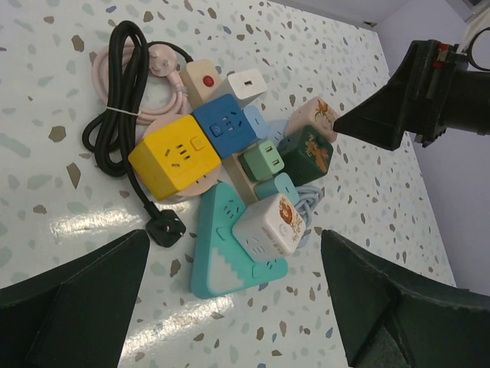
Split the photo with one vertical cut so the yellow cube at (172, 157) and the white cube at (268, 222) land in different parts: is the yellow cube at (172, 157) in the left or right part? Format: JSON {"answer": "left"}
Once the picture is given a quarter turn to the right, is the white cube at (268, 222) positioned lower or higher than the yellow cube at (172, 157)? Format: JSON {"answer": "lower"}
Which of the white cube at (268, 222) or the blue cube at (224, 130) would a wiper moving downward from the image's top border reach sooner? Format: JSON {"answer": "the blue cube"}
